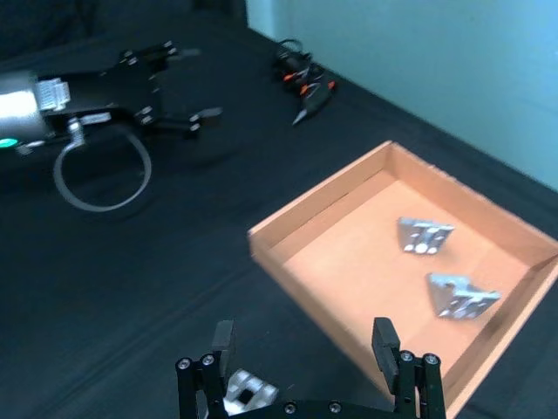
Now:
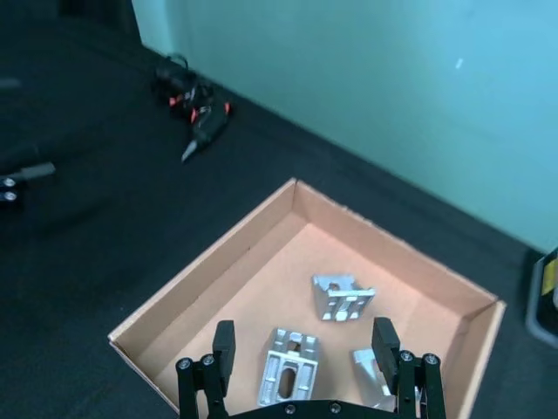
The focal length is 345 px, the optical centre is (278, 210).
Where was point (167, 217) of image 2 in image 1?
[282, 165]
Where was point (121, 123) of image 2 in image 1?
[244, 93]
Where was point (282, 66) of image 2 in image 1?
[375, 54]
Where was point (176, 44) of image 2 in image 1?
[277, 29]
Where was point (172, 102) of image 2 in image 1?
[286, 78]
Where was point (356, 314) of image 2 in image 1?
[434, 249]
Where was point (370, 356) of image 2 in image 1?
[443, 279]
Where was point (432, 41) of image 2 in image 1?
[534, 28]
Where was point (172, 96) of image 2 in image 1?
[287, 73]
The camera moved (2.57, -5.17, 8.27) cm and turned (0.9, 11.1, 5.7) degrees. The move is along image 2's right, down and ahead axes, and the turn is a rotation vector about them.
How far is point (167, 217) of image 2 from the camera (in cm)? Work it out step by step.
Match in image 1: (282, 165)
Lens distortion: small
Corrected for the turn = (282, 165) rotated by (-0.9, -11.1, -5.7) degrees = (210, 173)
Disparity in y = 173 - 217 = -44 px
Pixels from centre = 173 - 210 = -37 px
Depth = (focal length * move down - pixels from centre * move ahead) / disparity = (345 * (-5.17) - (-37) * 8.27) / (-44) = (-1783.65 - (-305.99)) / (-44) = -1477.66 / (-44) = 33.6 cm
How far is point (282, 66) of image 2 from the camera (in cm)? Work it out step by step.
Match in image 1: (375, 54)
Lens distortion: small
Corrected for the turn = (375, 54) rotated by (-0.9, -11.1, -5.7) degrees = (291, 60)
Disparity in x = 291 - 282 = 9 px, too small to triangulate
Estimated depth ≈ 77.0 cm
